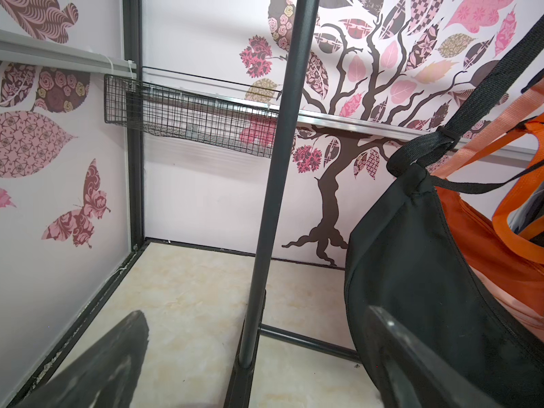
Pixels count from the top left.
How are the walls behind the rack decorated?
They are pale with a printed pattern of a tree, leaves and butterflies.
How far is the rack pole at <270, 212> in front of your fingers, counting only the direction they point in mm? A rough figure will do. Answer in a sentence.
The approach depth from the fingertips to the rack pole at <270, 212> is about 184 millimetres.
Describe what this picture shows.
A dark metal rack with a wire mesh basket and hanging black and orange bags stands in a corner with patterned walls, with dark gripper fingers at the bottom edge.
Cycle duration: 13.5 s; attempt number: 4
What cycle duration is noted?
The noted cycle duration is 13.5 s.
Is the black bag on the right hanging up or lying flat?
Hanging up
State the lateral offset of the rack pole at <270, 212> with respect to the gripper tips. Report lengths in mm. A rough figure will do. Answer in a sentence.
The arm's lateral step to align the jaws with the rack pole at <270, 212> is 22 millimetres to the right.
